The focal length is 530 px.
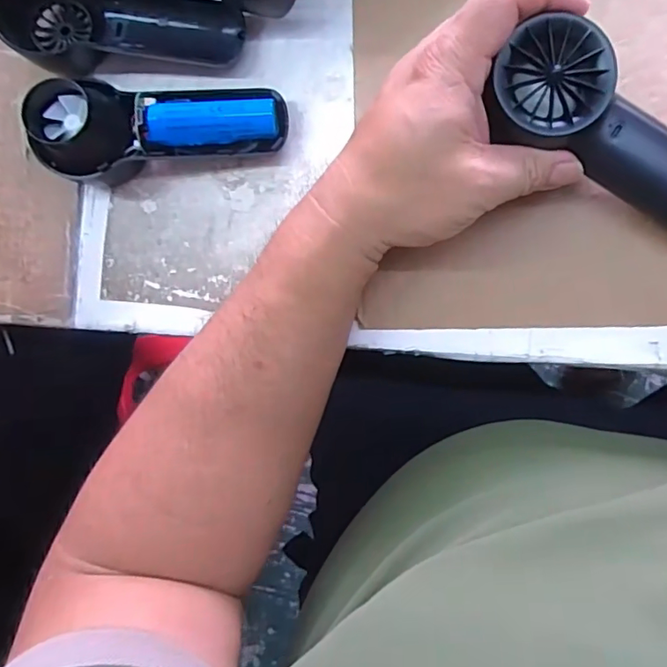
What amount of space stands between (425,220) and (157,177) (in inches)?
7.76

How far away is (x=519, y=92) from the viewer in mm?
235

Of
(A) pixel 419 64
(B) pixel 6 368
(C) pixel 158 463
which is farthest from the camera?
(B) pixel 6 368

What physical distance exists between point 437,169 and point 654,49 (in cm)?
16.2

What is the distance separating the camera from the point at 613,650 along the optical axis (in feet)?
0.636

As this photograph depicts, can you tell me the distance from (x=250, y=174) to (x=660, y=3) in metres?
0.258

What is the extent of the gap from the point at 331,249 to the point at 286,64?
0.496ft

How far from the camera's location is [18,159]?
0.371 m

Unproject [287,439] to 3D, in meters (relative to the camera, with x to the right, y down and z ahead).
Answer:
(-0.023, 0.055, 0.286)

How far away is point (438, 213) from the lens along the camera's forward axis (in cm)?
24.2

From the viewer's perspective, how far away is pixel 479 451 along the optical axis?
1.171 ft

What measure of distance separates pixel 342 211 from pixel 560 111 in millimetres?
114

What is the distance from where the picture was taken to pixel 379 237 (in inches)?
10.10

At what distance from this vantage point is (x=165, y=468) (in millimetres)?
269

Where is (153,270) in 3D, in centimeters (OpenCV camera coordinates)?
(-11.3, -4.1, 34.9)

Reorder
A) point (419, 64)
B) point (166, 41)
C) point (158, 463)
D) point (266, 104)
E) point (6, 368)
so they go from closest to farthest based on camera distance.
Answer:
point (419, 64)
point (158, 463)
point (266, 104)
point (166, 41)
point (6, 368)

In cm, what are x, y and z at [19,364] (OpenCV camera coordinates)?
(-26.0, 2.4, 47.5)

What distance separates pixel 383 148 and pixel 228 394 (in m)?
0.139

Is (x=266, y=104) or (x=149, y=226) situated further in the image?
(x=149, y=226)

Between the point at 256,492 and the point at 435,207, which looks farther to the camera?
the point at 256,492

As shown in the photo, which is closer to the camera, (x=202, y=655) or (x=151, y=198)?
(x=202, y=655)

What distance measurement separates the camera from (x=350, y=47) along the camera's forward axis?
31.5 centimetres

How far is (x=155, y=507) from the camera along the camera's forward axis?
269 millimetres
